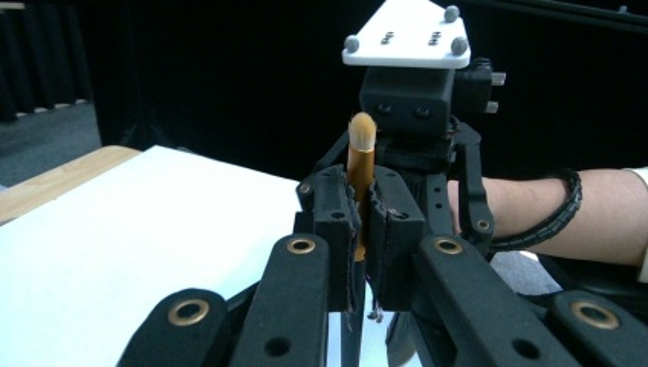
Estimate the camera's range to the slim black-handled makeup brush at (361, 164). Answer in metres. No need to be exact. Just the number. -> 0.09
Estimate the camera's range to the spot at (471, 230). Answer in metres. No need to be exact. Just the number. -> 0.15
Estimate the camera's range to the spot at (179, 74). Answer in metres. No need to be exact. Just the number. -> 1.30
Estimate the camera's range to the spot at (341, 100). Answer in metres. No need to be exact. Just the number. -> 1.15
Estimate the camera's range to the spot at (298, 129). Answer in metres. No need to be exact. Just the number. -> 1.24
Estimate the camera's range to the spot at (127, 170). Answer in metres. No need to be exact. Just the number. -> 0.52
